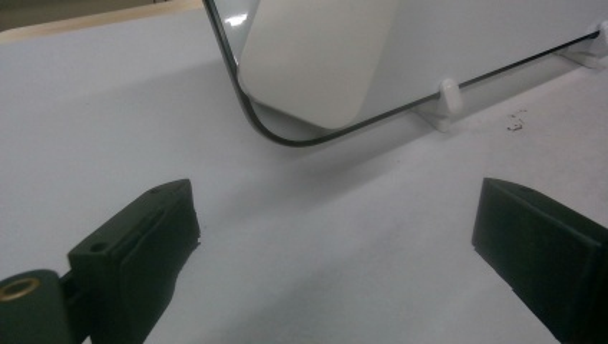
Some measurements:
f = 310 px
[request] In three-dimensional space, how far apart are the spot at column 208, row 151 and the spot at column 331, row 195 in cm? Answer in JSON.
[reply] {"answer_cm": 8.8}
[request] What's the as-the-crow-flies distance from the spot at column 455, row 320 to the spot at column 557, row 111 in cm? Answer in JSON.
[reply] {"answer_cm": 18.9}
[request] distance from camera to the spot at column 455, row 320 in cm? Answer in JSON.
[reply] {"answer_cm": 14.2}
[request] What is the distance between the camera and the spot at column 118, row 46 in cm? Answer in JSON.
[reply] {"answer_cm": 29.4}
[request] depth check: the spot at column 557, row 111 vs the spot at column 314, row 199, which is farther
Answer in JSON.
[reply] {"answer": "spot at column 557, row 111"}
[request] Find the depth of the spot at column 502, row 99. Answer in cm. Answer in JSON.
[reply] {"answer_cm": 24.0}
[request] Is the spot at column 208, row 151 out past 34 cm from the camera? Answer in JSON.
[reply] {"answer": false}
